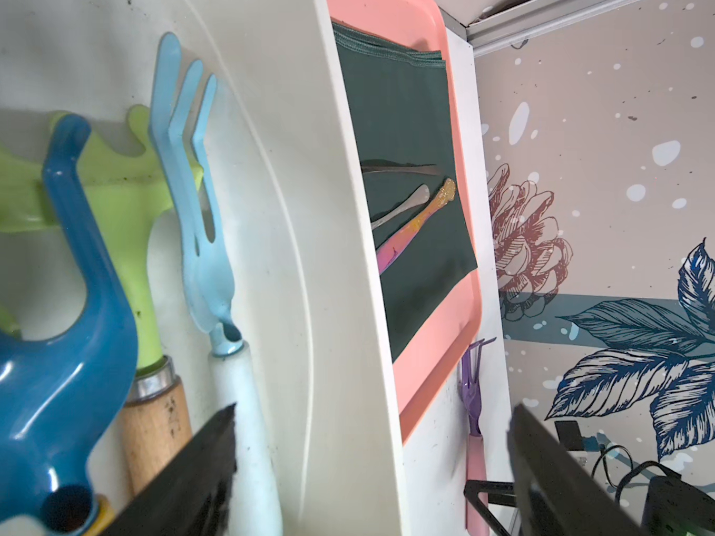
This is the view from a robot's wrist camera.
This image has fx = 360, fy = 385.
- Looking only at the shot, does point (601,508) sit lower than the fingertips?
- Yep.
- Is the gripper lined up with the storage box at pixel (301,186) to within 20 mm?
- nope
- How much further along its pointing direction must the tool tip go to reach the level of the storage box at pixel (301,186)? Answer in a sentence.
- The approach depth from the fingertips to the storage box at pixel (301,186) is about 96 mm.
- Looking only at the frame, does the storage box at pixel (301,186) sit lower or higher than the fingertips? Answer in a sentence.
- The storage box at pixel (301,186) is higher in the frame.
